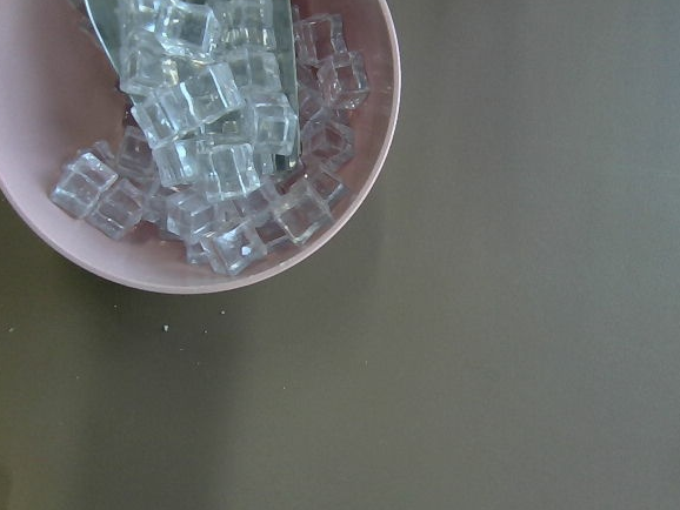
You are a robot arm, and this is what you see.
Checking: how far is the spot at (53, 471) from my camera right now?
Options: 34.8 cm | 18.5 cm
34.8 cm
I'd like the distance from the camera to the spot at (575, 128).
Options: 12.3 cm | 17.4 cm | 35.2 cm | 24.8 cm
35.2 cm
Depth of the spot at (87, 215) from the viewer?
Options: 28.5 cm | 45.7 cm
28.5 cm
If I'm looking through this camera, how far away is the spot at (535, 496)?
Options: 35.3 cm | 60.7 cm | 104.2 cm | 20.6 cm
35.3 cm
Camera distance of the spot at (487, 52)?
Options: 35.1 cm | 56.5 cm
35.1 cm
Measure the straight-line distance from the spot at (535, 496) to the spot at (575, 128).
Options: 13.0 cm | 23.9 cm
23.9 cm
